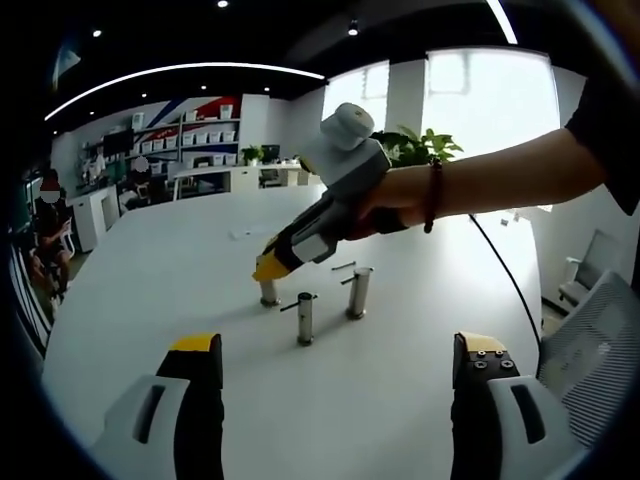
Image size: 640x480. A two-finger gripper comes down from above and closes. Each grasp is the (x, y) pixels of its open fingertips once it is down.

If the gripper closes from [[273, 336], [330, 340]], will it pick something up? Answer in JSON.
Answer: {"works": false, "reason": "misses"}

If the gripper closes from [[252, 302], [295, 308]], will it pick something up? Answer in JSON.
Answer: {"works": false, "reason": "finger_hits_object"}

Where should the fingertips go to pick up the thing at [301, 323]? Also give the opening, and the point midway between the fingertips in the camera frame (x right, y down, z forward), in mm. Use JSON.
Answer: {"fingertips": [[284, 310], [327, 329]], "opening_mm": 50, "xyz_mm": [-28, 75, 199]}

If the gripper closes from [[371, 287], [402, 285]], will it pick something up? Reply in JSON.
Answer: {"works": false, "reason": "finger_hits_object"}

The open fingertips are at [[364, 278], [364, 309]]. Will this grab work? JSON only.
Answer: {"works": true}

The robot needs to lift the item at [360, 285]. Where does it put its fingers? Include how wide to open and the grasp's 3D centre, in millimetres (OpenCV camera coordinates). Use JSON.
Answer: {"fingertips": [[348, 282], [372, 304]], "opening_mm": 49, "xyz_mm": [32, 58, 246]}

